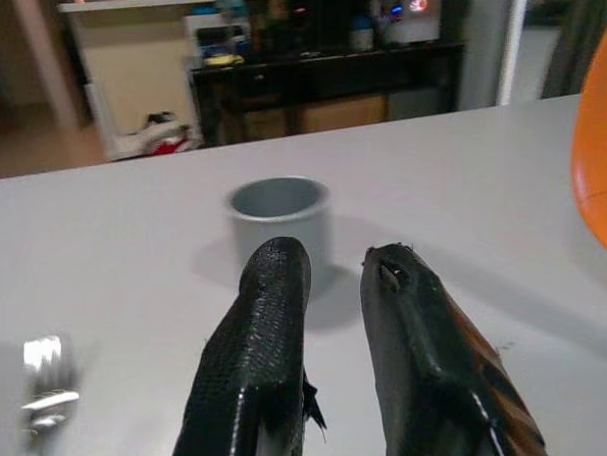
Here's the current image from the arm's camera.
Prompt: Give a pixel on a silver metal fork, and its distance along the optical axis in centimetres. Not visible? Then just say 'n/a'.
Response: <43, 382>, 28.1 cm

